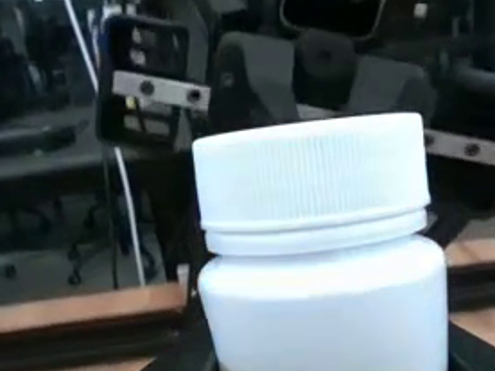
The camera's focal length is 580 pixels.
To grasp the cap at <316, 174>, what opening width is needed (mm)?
14 mm
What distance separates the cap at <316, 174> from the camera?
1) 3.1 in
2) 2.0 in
1
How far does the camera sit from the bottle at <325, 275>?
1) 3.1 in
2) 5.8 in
1
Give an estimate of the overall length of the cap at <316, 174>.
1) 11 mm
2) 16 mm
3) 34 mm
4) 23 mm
3
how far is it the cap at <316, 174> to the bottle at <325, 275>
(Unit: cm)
1.4 cm
